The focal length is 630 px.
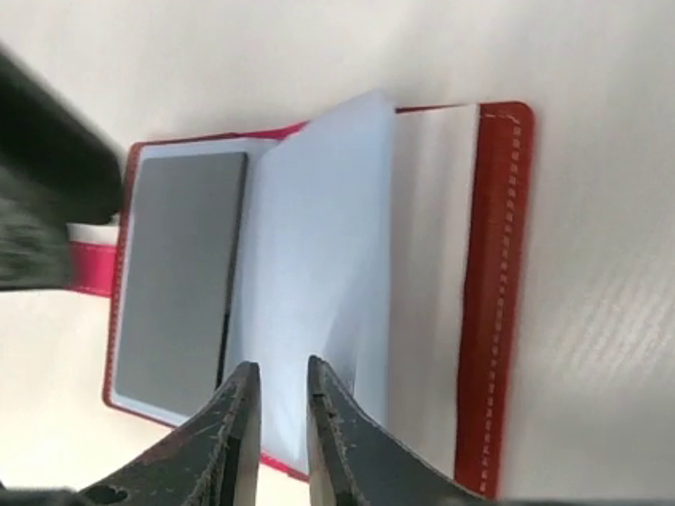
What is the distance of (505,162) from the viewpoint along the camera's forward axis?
0.158 meters

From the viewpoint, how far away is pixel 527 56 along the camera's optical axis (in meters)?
0.161

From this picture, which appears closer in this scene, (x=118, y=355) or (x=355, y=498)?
(x=355, y=498)

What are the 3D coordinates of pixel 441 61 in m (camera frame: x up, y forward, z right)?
(0.052, 0.176, 0.028)

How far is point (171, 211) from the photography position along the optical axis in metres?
0.217

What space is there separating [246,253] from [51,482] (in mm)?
156

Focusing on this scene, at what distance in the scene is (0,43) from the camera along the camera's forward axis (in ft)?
1.119

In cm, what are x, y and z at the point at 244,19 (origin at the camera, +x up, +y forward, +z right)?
(8.2, 22.4, -3.3)

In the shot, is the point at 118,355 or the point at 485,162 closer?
the point at 485,162

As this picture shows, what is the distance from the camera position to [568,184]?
0.150 meters

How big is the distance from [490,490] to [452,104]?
100 millimetres

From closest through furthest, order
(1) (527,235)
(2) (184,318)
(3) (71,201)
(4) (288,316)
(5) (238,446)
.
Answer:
(5) (238,446) → (3) (71,201) → (1) (527,235) → (4) (288,316) → (2) (184,318)

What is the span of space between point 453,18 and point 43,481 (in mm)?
249

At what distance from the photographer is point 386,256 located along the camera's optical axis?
15.9 centimetres

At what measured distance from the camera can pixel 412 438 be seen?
0.524 feet

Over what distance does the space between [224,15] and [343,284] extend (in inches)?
4.90

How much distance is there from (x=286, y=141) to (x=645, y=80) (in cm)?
9.4

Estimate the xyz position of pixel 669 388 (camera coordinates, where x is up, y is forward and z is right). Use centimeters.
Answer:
(-2.8, 13.2, 6.9)

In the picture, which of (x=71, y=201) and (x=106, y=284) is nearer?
(x=71, y=201)

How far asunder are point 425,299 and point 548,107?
5.6 cm

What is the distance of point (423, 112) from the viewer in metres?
0.174

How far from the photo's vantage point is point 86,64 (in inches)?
11.20

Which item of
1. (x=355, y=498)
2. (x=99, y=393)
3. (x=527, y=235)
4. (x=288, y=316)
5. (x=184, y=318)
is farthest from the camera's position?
(x=99, y=393)
